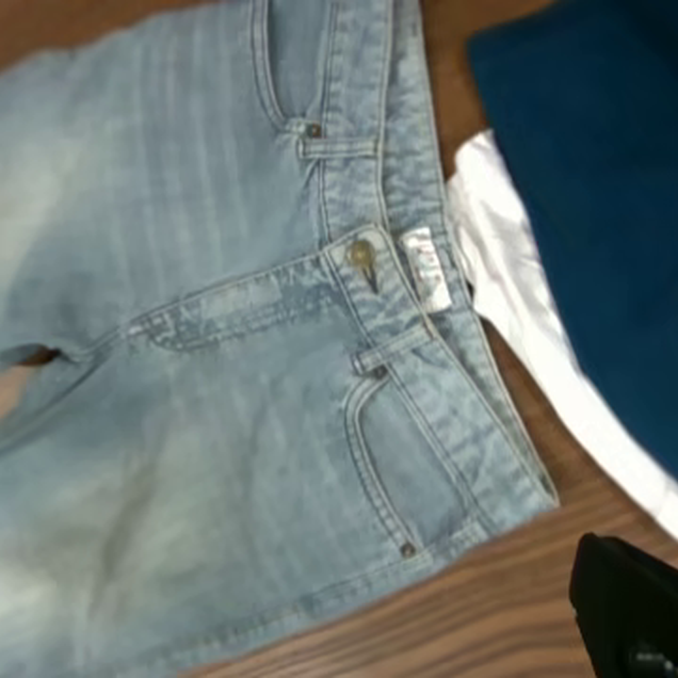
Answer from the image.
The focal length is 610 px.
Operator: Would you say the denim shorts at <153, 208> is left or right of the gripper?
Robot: Looks like left.
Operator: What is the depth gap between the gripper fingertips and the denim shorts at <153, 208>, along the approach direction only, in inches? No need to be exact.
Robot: Around 15in forward.
